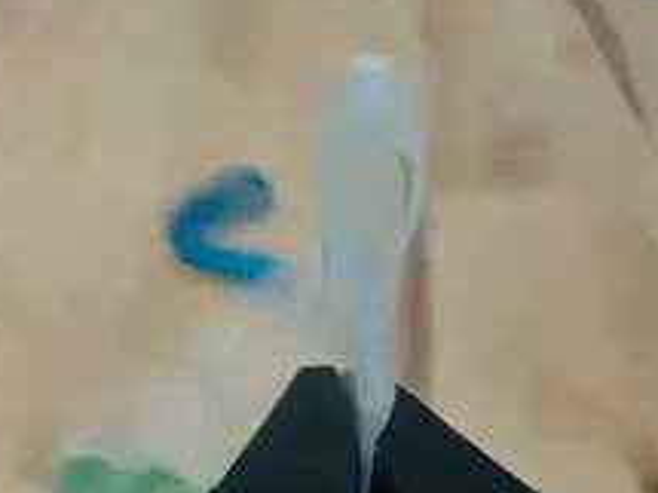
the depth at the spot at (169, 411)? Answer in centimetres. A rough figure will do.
26cm
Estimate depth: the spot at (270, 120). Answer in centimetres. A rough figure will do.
36cm
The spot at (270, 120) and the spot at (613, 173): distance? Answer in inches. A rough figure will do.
5in
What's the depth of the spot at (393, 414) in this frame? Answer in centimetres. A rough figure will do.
9cm
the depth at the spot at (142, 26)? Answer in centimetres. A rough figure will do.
42cm
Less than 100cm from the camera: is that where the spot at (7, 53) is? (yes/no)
Yes
